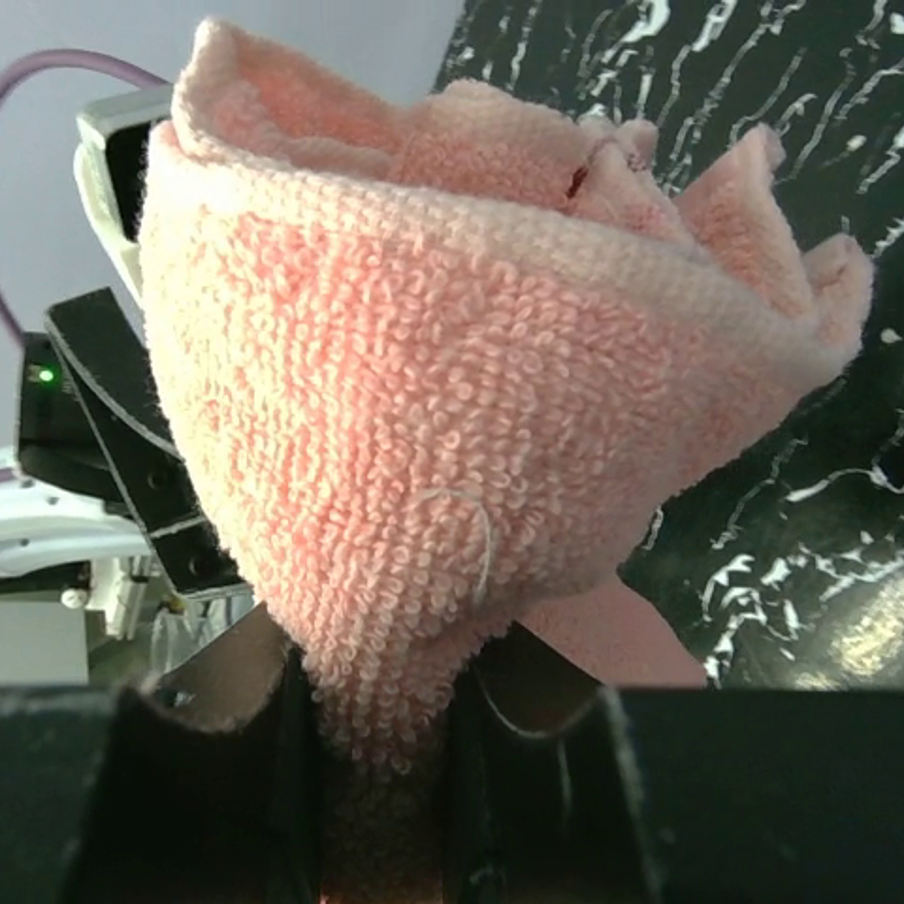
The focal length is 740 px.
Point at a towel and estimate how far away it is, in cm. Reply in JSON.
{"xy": [451, 347], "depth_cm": 7.4}
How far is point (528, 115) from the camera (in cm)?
9.6
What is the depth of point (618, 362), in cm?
7.5
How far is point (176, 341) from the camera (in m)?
0.086
